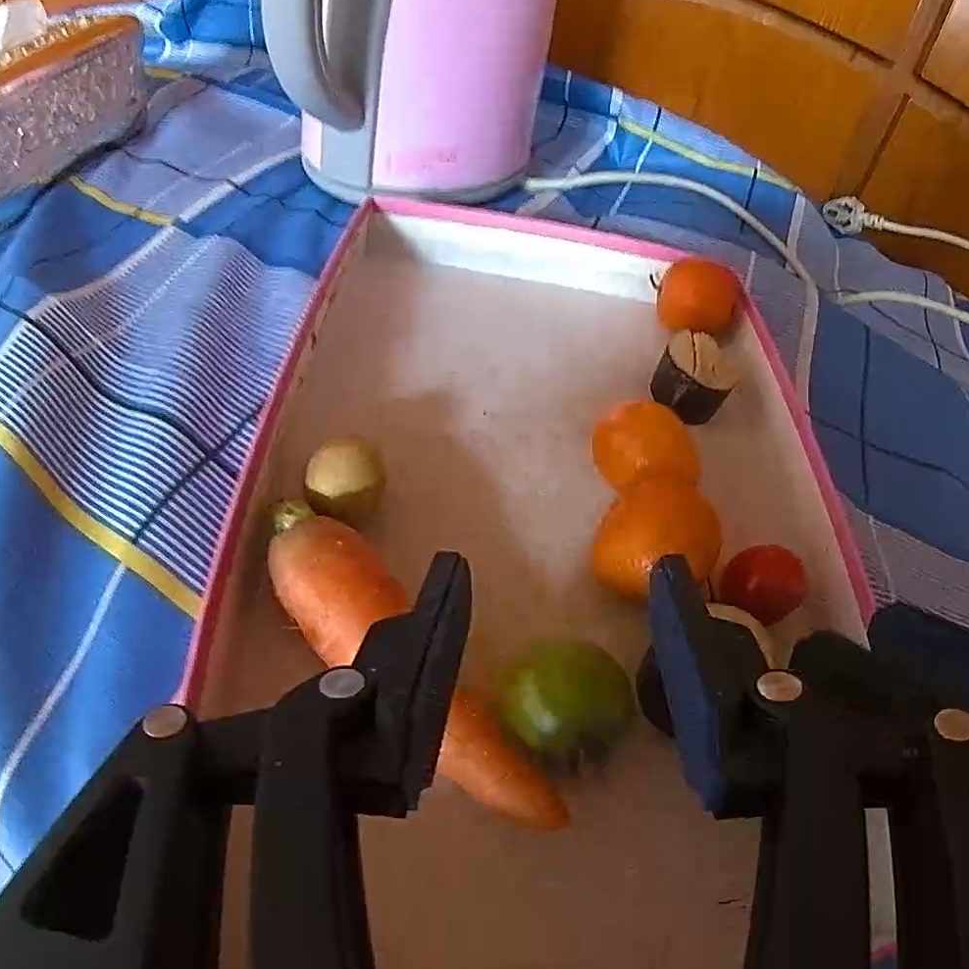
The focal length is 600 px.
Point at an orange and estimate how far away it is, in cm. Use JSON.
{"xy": [640, 437], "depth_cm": 19.5}
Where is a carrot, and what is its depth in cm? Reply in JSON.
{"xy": [335, 584], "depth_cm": 13.3}
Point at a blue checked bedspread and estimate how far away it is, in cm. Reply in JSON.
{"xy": [74, 411], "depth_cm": 17.0}
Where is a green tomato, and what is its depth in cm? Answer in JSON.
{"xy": [564, 703], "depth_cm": 12.8}
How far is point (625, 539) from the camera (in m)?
0.17
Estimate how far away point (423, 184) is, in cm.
29.7
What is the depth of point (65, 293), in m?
0.21
